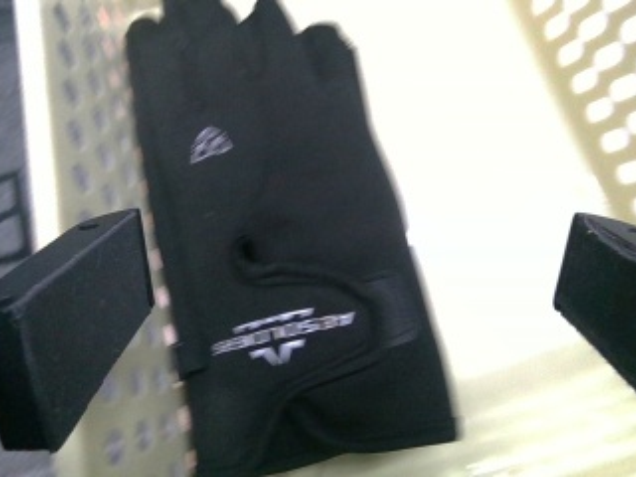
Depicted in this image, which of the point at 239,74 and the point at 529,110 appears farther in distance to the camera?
the point at 529,110

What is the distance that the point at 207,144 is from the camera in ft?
0.548

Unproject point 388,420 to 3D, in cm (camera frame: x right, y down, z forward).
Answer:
(2.5, 6.4, 15.1)

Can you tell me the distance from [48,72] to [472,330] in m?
0.173

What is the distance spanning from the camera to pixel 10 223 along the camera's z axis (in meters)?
0.740

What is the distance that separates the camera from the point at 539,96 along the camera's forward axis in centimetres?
20.8

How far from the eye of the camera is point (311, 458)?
0.155 metres

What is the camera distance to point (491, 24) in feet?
0.718

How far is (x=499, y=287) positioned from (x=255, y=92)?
12.9 cm

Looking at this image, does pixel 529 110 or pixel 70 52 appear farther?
pixel 529 110

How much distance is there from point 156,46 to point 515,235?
0.178 m

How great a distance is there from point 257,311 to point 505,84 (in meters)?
0.163

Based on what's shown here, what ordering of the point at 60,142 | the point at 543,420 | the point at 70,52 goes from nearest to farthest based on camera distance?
the point at 60,142, the point at 70,52, the point at 543,420

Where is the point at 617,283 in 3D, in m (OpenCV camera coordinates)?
(0.050, 0.007, 0.071)

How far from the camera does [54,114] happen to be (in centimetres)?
12.3

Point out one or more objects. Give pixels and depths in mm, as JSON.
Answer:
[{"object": "black fingerless glove", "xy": [293, 247], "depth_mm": 156}]

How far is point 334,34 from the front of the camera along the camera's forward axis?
7.45 inches

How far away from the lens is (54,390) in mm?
62
